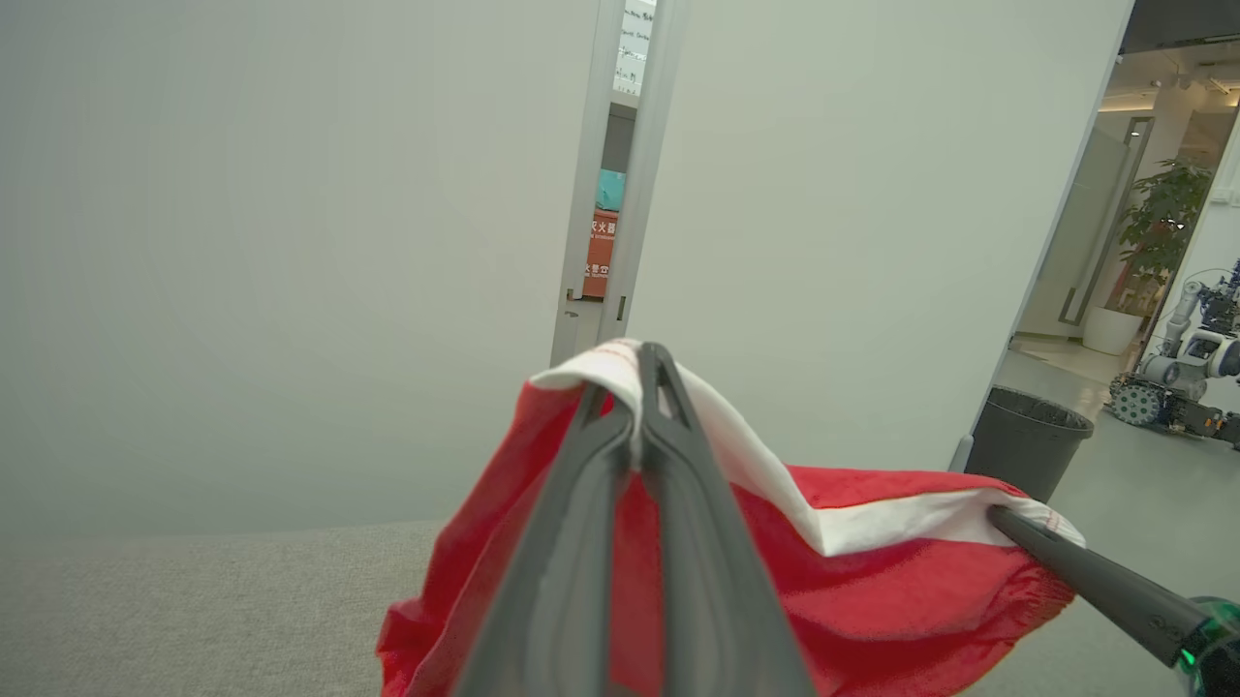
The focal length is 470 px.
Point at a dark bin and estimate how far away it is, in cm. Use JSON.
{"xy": [1031, 432], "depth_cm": 108.3}
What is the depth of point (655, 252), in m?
0.65
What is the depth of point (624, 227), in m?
0.62
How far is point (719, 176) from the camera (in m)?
0.65
